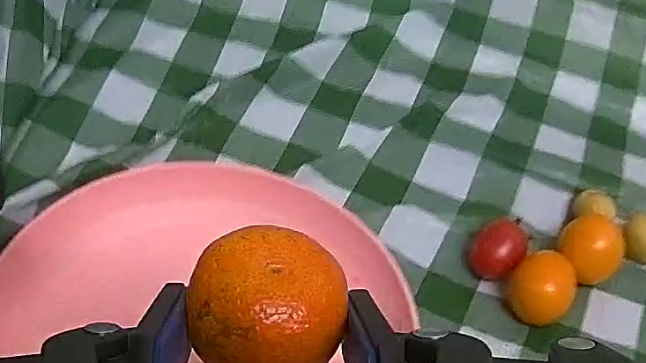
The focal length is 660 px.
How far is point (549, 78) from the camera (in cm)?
44.0
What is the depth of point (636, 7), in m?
0.428
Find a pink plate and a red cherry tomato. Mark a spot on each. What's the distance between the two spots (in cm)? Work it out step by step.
Pink plate: pixel (91, 259), depth ≈ 31.8 cm
Red cherry tomato: pixel (497, 248), depth ≈ 32.7 cm
Gap in the image plane ≈ 20.7 cm
Depth gap = 32.7 - 31.8 = 0.9 cm
Straight-line distance = √(gap in the image plane² + depth gap²) = √(20.7² + 0.9²) = 20.7 cm
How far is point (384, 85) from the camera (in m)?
0.435
